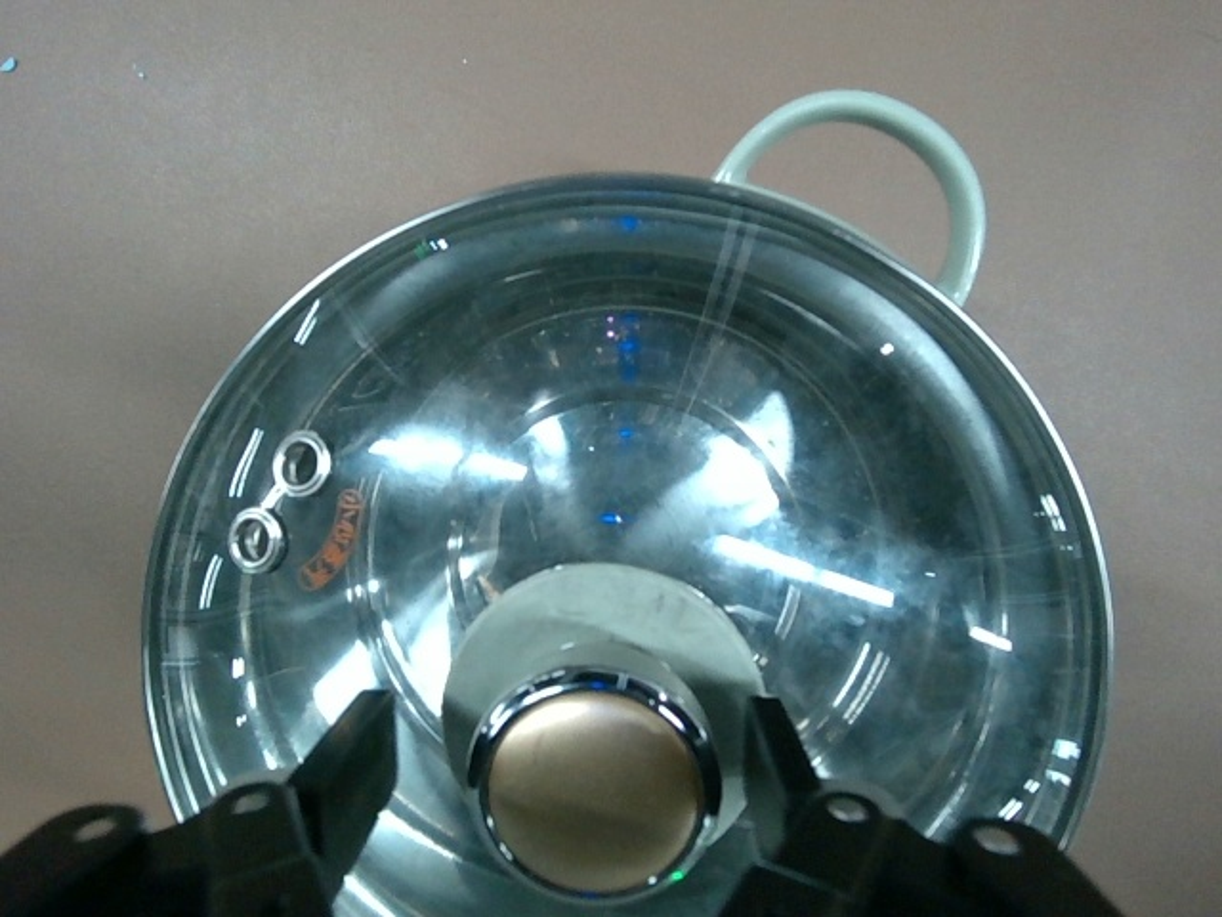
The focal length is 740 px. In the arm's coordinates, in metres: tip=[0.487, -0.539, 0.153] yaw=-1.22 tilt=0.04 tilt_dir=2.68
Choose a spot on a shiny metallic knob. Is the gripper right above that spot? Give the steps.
Shiny metallic knob: at (596, 803)
Going straight down, the gripper lands at: (570, 746)
Gap right in the image ≈ 0.008 m
Gap up in the image ≈ 0.007 m (measured in the arm's xy plane; from this camera angle, the point appears below the landing spot)
Image right, in the arm's axes = (cos(yaw), sin(yaw)) = (cos(-1.22), sin(-1.22)) = (0.344, -0.939)
Image up, in the arm's axes = (-sin(yaw), cos(yaw)) = (0.939, 0.344)
Move = gap right × image right + gap up × image up = 0.008 × (0.344, -0.939) + 0.007 × (0.939, 0.344) = (0.009, -0.005) m
New position = tip + move = (0.487, -0.539) + (0.009, -0.005) = (0.496, -0.544) m
Distance to move = √(0.009² + (-0.005)²) = 0.010 m
Lined up (within 0.02 m)? 0.010 < 0.02, so yes
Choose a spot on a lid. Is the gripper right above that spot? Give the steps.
Lid: at (913, 577)
Going straight down, the gripper lands at: (570, 746)
Gap right in the image ≈ 0.089 m
Gap up in the image ≈ 0.026 m
Image right, in the arm's axes = (cos(yaw), sin(yaw)) = (cos(-1.22), sin(-1.22)) = (0.344, -0.939)
Image up, in the arm's axes = (-sin(yaw), cos(yaw)) = (0.939, 0.344)
Move = gap right × image right + gap up × image up = 0.089 × (0.344, -0.939) + 0.026 × (0.939, 0.344) = (0.055, -0.075) m
New position = tip + move = (0.487, -0.539) + (0.055, -0.075) = (0.542, -0.614) m
Distance to move = √(0.055² + (-0.075)²) = 0.093 m
Lined up (within 0.02 m)? 0.093 ≥ 0.02, so no
